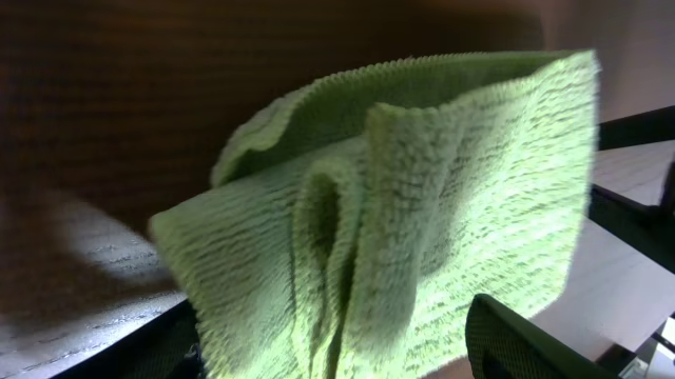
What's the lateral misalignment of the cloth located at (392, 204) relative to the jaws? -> right: 0.014 m
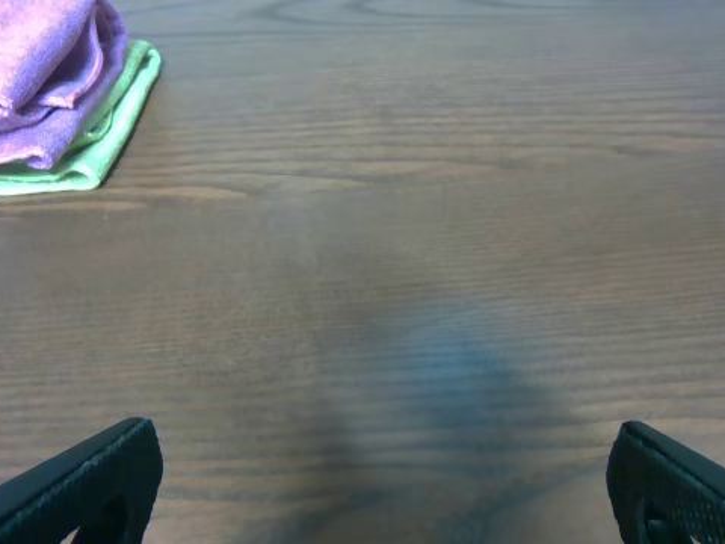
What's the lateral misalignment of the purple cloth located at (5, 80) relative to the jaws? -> left: 0.199 m
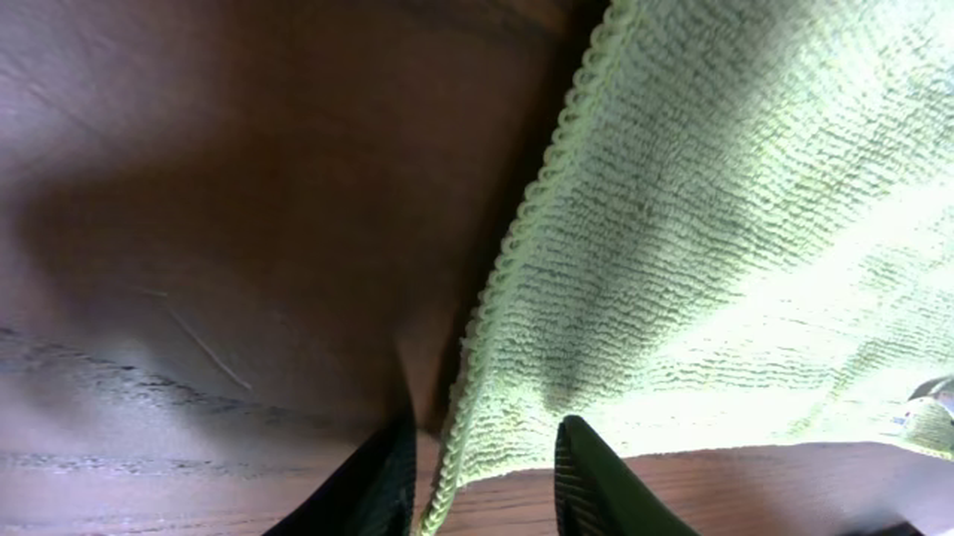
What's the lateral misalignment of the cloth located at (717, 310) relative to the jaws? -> right: 0.057 m
